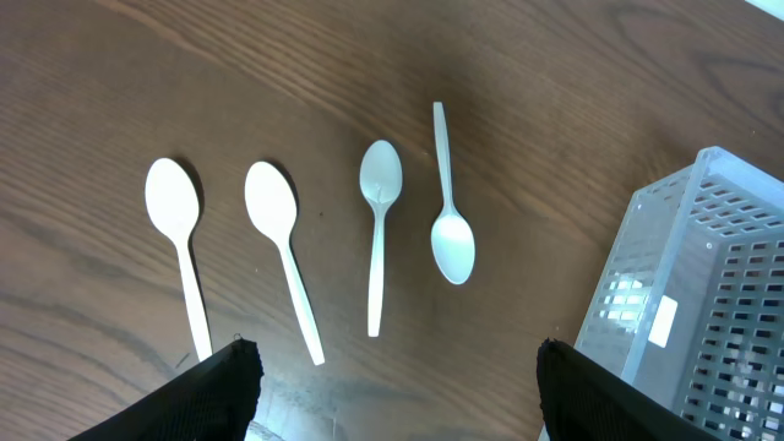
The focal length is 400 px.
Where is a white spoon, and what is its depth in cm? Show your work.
Pixel: (271, 202)
Edges: (257, 163), (323, 362)
Size in the image = √((323 - 257)² + (362 - 163)²) = 210 px
Physical size ≈ 17.0 cm
Depth = focal length × physical size / size in the image = 400 × 17.0 / 210 = 32.4 cm
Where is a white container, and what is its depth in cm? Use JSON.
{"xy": [681, 330], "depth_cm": 36.4}
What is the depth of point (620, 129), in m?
0.396
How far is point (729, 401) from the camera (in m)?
0.312
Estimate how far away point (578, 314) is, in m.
0.356
